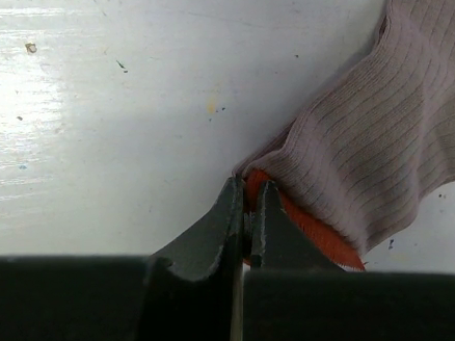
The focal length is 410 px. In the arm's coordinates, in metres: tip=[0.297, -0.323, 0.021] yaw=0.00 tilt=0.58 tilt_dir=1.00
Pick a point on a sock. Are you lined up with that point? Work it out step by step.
Sock: at (440, 107)
Going straight down, the gripper lands at: (247, 175)
Gap right in the image ≈ 0.081 m
Gap up in the image ≈ 0.022 m
Image right, in the arm's axes = (cos(yaw), sin(yaw)) = (cos(0.00), sin(0.00)) = (1.000, 0.000)
Image up, in the arm's axes = (-sin(yaw), cos(yaw)) = (0.000, 1.000)
Move = gap right × image right + gap up × image up = 0.081 × (1.000, 0.000) + 0.022 × (0.000, 1.000) = (0.081, 0.022) m
Target = tip + move = (0.297, -0.323) + (0.081, 0.022) = (0.378, -0.301) m
Distance to move = √(0.081² + 0.022²) = 0.084 m
Lined up (within 0.02 m)? 0.084 ≥ 0.02, so no
